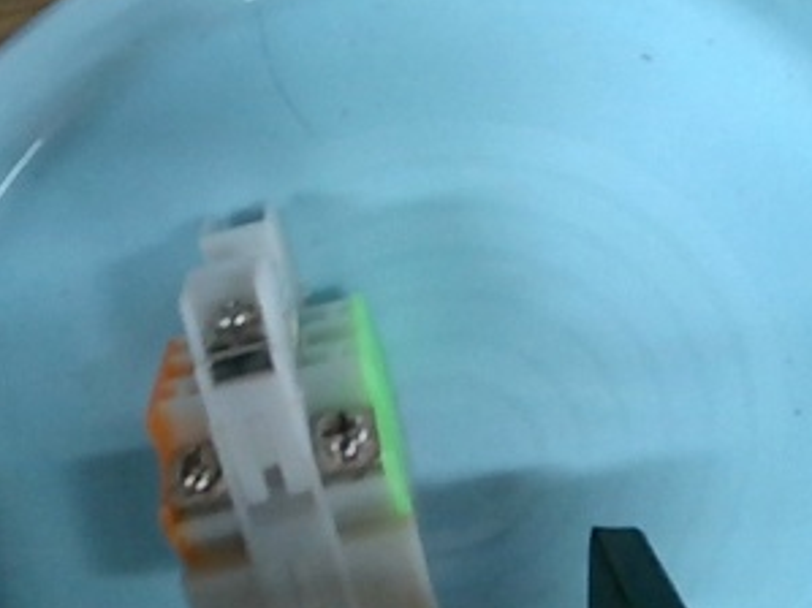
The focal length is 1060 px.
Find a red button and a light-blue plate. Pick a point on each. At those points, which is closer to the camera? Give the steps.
Red button: pixel (297, 514), depth ≈ 13.0 cm
Light-blue plate: pixel (750, 283), depth ≈ 16.6 cm
Depths: 13.0 < 16.6
Closer: red button
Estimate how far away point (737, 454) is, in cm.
17.3
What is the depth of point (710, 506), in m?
0.175
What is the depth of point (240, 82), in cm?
15.0
